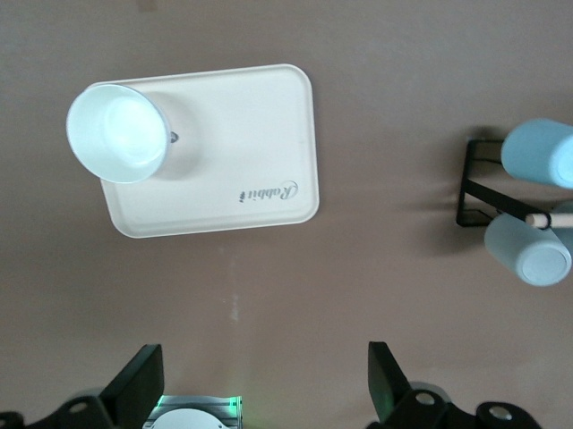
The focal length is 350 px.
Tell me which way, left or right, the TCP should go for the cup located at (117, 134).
Left
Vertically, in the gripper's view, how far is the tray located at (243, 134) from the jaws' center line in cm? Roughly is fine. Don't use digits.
Up fifteen centimetres
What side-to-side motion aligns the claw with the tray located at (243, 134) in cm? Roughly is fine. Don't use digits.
Left five centimetres
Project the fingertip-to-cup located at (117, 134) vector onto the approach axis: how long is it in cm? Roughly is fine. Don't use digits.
Thirty-one centimetres
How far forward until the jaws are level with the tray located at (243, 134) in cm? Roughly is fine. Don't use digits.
Thirty-three centimetres
